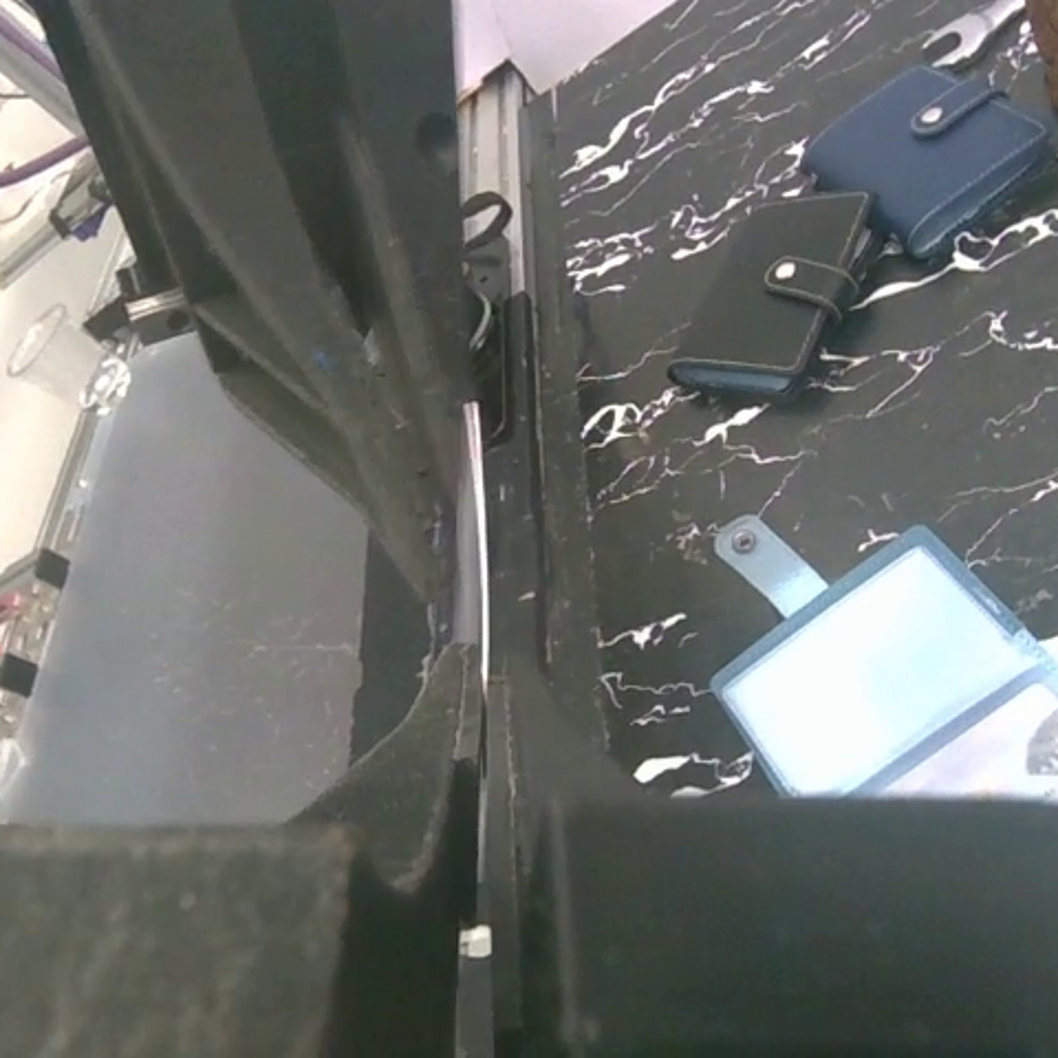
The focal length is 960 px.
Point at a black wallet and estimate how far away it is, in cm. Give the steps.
Position in the image: (783, 292)
Endpoints: (733, 391), (828, 195)
Apparent span = √((828 − 733)² + (391 − 195)²) = 218 px
True span ≈ 10.9 cm
Distance from the camera = focal length × true span / apparent span = 960 × 10.9 / 218 = 48.0 cm
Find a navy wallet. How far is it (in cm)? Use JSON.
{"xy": [931, 144], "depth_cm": 44.4}
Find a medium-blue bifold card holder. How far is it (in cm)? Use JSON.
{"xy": [900, 695], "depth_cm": 33.6}
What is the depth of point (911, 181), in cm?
44.1
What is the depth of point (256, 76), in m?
0.15
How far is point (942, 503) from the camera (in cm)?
37.4
